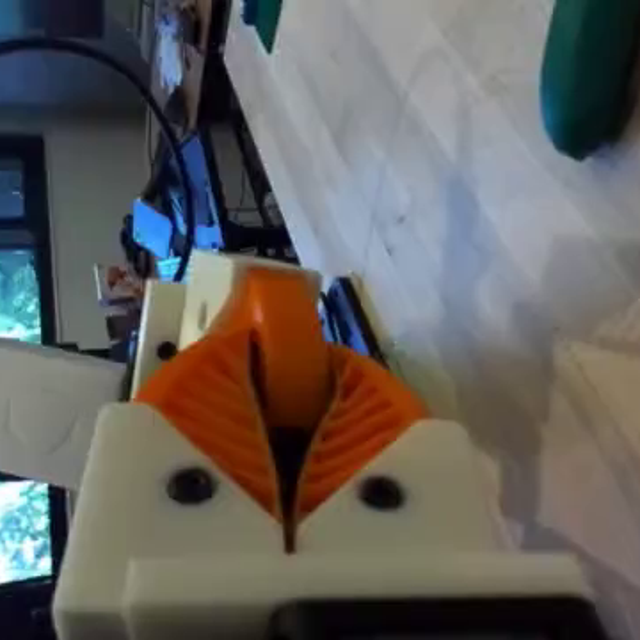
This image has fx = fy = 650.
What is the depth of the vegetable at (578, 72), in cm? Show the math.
Actual span ≈ 3.7 cm
Endpoints: (542, 65), (636, 84)
Apparent span = sqrt((636 - 542)^2 + (84 - 65)^2) = 96 px
Depth = focal length * actual span / apparent span = 650 * 3.7 / 96 = 25.1 cm
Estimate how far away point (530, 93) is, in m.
0.31
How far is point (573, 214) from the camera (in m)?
0.29
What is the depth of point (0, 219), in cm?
235.7
